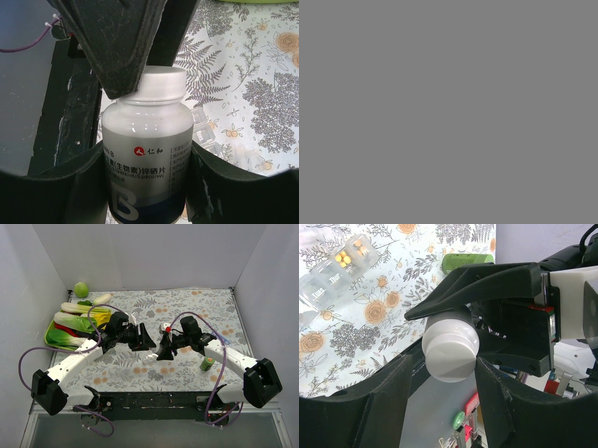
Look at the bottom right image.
Prompt: Looking at this photo, what's the depth of the spot at [556, 324]? Report lengths in centimetres.
Response: The range from the camera to the spot at [556, 324] is 14.8 centimeters.

Prompt: Which is the more faraway one, the spot at [322, 373] or the spot at [450, 274]?
Response: Between the spot at [322, 373] and the spot at [450, 274], the more distant from the lens is the spot at [322, 373].

Prompt: Determine the additional camera distance of the spot at [348, 308] over the spot at [476, 308]. Report lengths in centimetres.
Response: With the spot at [476, 308] set to zero depth, the spot at [348, 308] sits at 7.0 centimeters.

Prompt: the spot at [348, 340] further from lens than the spot at [549, 323]
True or false?
Response: true

